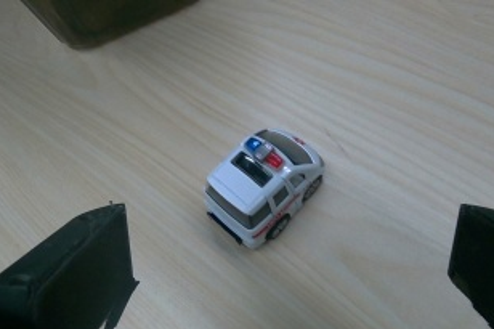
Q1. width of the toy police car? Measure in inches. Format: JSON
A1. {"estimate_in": 2.4}

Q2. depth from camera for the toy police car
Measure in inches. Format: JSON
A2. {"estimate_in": 6.2}

